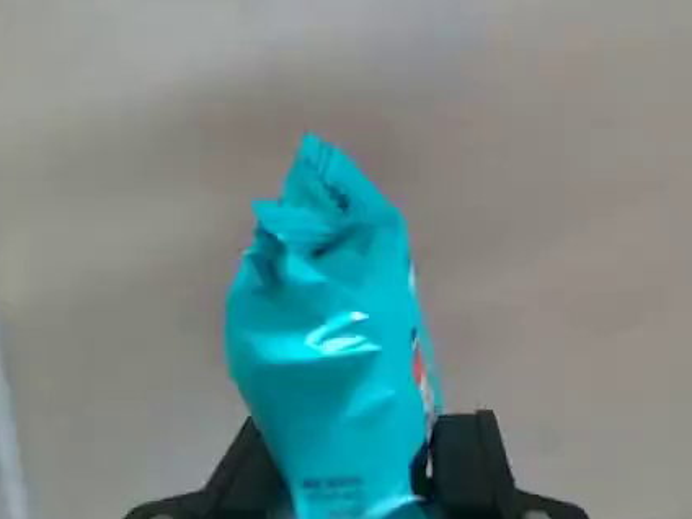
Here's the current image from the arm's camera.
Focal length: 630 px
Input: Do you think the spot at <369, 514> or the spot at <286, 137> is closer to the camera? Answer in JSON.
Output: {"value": "spot at <369, 514>"}
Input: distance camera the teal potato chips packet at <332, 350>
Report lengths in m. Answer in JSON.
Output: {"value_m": 0.101}
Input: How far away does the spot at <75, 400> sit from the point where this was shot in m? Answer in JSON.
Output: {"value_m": 0.269}
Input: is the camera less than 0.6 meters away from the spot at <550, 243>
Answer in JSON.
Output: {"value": true}
